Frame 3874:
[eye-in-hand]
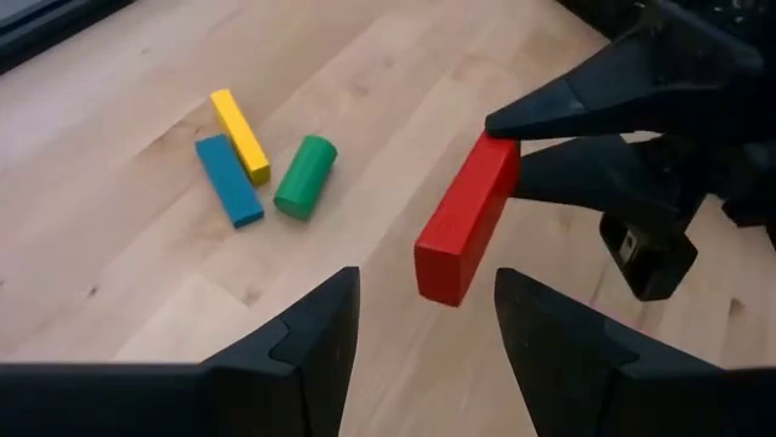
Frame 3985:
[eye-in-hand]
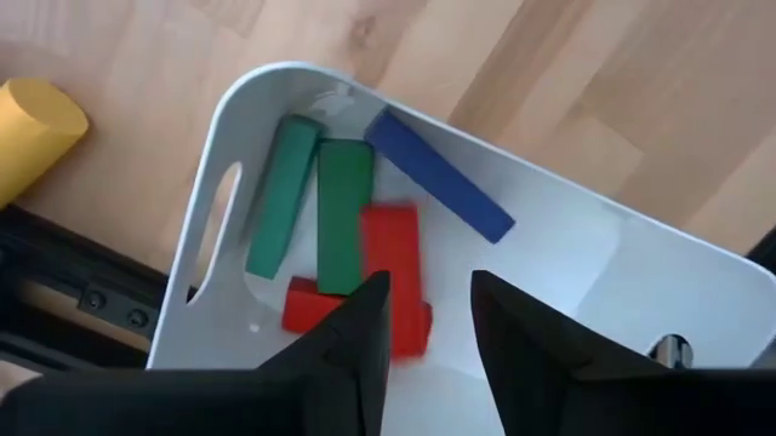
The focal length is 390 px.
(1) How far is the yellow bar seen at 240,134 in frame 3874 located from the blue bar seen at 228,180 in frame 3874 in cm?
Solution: ~3.7 cm
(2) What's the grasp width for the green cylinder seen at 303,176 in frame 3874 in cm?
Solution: Around 3.0 cm, I'd say.
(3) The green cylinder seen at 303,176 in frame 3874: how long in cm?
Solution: It measures roughly 6.6 cm.
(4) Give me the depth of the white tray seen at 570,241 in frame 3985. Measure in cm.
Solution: Estimated at 20.8 cm.
